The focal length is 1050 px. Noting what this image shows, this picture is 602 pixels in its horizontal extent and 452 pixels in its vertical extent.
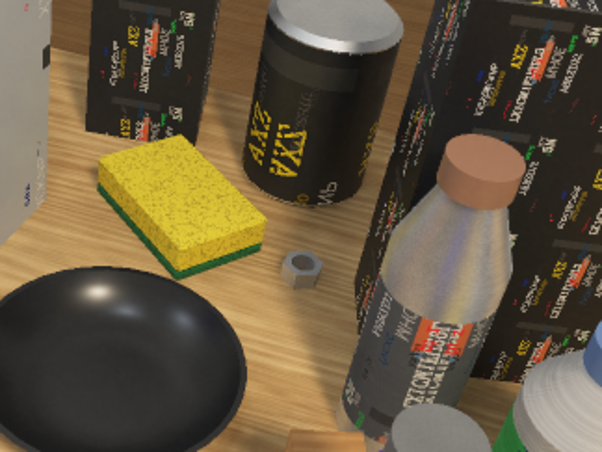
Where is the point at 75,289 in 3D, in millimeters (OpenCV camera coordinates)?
(-110, 31, 505)

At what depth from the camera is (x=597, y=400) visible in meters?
0.388

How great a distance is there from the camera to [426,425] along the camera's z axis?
320 millimetres

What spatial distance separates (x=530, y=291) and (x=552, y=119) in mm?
94

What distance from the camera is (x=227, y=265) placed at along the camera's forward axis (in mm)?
564

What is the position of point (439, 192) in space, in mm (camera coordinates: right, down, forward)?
(52, -13, 407)

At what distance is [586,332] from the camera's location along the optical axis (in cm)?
51.1

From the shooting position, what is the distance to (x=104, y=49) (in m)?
0.598

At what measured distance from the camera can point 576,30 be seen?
41.0 centimetres

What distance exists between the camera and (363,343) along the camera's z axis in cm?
45.5

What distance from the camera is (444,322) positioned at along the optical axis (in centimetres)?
41.9

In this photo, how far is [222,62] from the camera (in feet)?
7.706

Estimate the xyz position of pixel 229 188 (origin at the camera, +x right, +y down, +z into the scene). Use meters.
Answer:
(-0.039, -0.020, 0.575)

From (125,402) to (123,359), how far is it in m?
0.026
